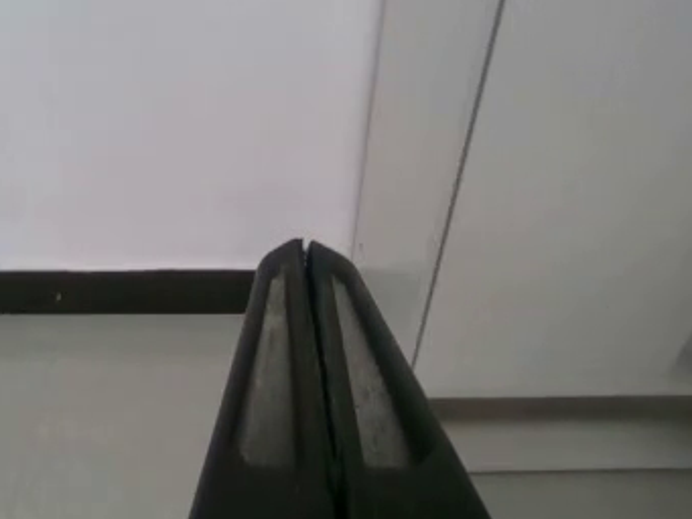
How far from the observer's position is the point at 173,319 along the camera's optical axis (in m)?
0.883

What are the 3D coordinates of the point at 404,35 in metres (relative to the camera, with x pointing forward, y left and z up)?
(0.627, -0.050, 0.206)

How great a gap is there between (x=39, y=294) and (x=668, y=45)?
2.456ft

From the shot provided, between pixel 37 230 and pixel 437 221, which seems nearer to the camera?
pixel 437 221

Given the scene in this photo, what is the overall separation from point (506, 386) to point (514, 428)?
16.1 cm

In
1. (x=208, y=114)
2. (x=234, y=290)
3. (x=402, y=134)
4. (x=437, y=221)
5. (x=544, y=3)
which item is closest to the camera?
(x=544, y=3)

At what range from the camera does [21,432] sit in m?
0.729

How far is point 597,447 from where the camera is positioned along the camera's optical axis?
83.0 cm

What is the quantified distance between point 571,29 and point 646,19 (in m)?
0.050

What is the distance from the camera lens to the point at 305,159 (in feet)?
2.642

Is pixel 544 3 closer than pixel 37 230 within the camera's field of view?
Yes

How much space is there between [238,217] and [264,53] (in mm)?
211

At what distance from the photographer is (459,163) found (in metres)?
0.510

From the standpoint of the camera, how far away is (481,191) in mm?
529

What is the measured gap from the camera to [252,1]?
0.694 m

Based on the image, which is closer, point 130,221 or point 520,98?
point 520,98

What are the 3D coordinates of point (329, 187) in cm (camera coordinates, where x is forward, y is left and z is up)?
(83.5, 2.5, 9.0)

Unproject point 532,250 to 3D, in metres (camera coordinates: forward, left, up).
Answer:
(0.577, -0.152, 0.007)

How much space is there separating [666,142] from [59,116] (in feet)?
1.977

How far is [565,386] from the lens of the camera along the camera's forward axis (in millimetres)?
693

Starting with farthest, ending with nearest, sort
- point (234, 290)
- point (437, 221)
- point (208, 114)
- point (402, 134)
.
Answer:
point (234, 290) > point (208, 114) > point (402, 134) > point (437, 221)

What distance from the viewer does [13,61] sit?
0.681 m

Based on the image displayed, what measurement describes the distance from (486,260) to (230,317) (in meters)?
0.424
